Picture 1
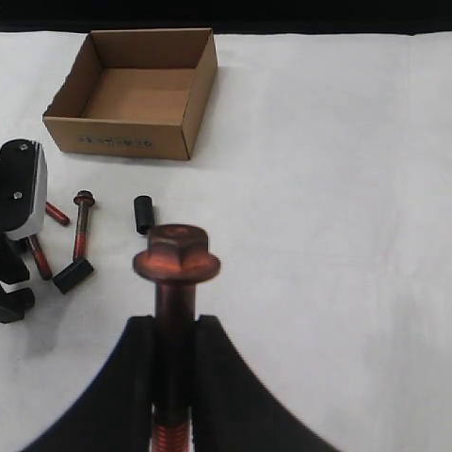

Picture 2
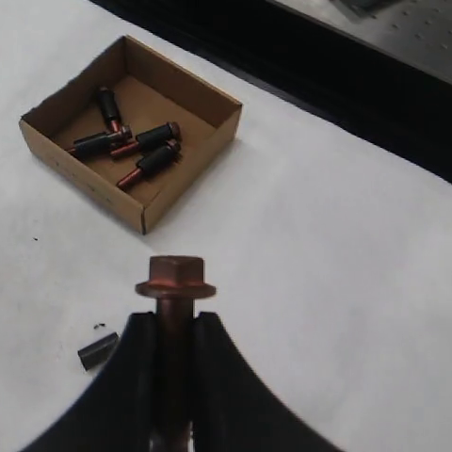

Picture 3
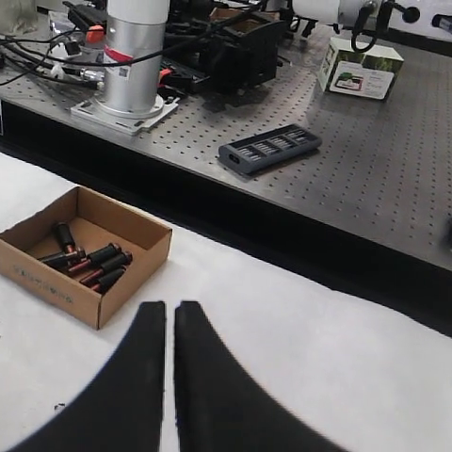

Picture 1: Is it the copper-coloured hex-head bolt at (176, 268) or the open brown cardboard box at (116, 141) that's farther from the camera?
The open brown cardboard box.

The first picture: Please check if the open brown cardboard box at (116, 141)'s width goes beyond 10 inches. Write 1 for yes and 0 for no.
0

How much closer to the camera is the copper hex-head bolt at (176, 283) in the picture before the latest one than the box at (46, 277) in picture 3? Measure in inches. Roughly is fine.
15 inches.

